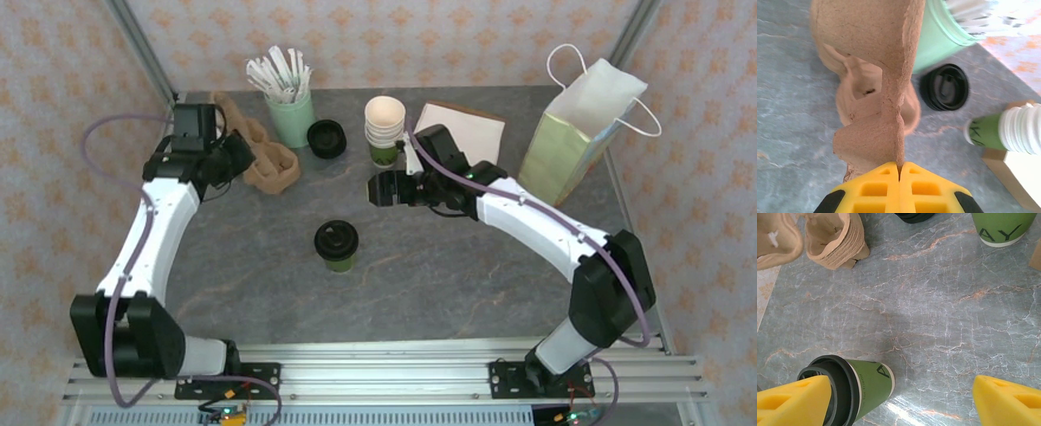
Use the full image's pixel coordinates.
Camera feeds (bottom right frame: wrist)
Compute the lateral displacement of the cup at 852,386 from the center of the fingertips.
left: 50mm
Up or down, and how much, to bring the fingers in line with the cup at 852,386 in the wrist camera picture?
down: 69mm
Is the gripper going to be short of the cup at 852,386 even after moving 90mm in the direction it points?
no
